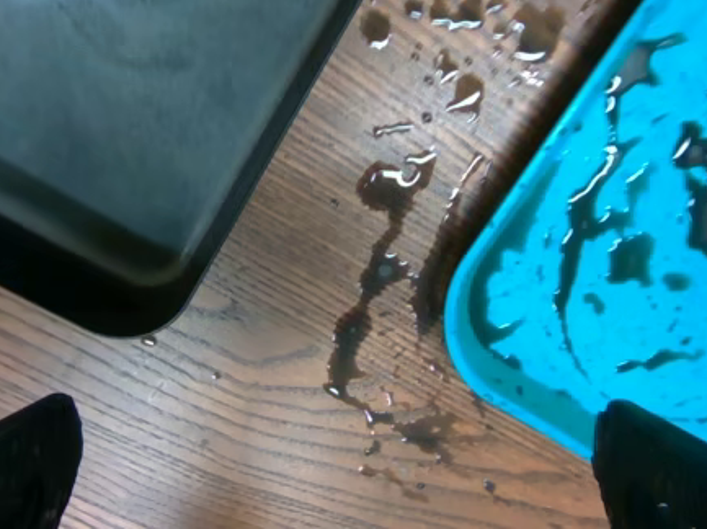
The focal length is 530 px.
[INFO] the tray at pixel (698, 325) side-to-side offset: 162 millimetres to the right
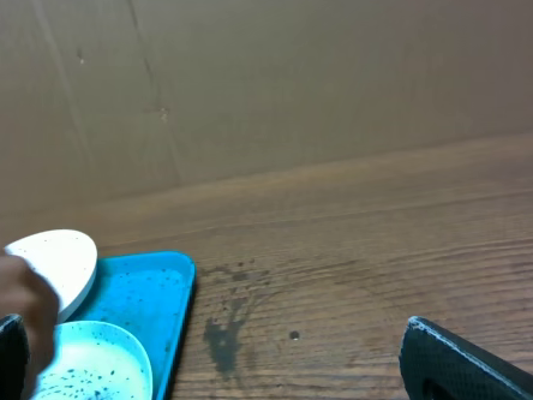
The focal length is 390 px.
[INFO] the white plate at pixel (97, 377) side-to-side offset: 95 millimetres to the left
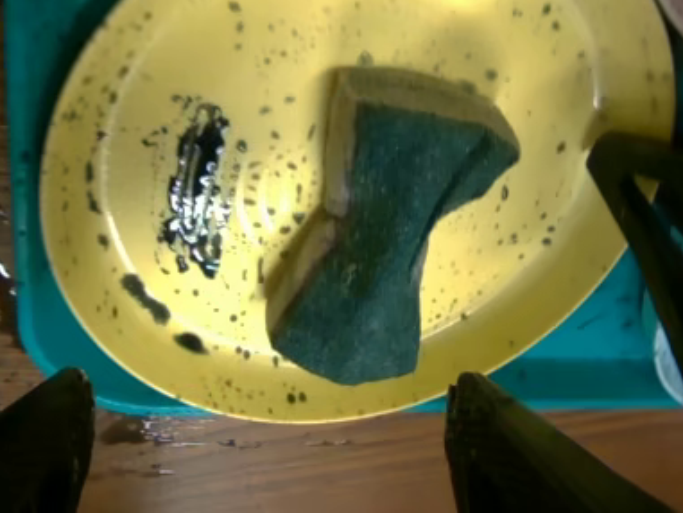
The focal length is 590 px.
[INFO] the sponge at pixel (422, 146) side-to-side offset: 39 millimetres to the right
